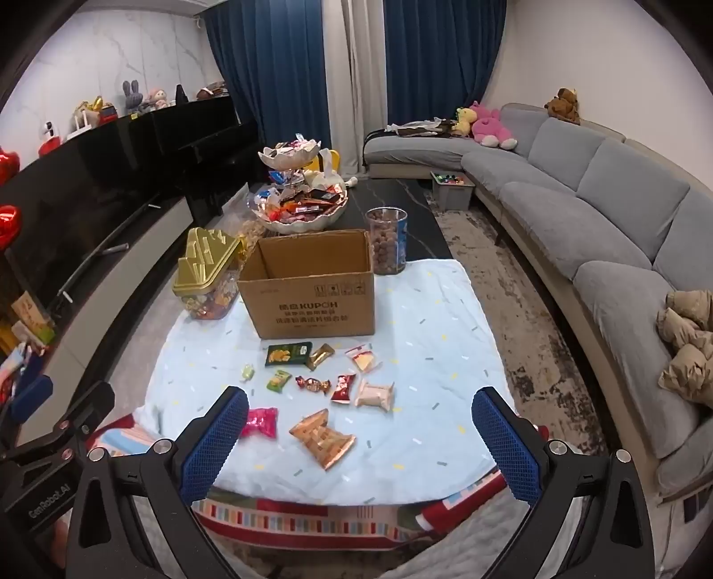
Distance from camera to pixel <561, 335>: does it exceed 43 cm? Reply YES or NO.
YES.
How far from the camera would you say pixel <547, 421> is? Use cm.
71 cm.
How far from the camera would you say pixel <295, 131> is? Use cm.
225 cm.
Tell me by how much pixel <352, 148> is farther from the camera than pixel <366, 159>. Use cm.
51 cm.
What's the distance from my viewpoint to pixel <321, 112>? Use cm.
213 cm.
Judge whether pixel <277, 529> lies more than 20 cm away from the camera. Reply YES or NO.
YES.
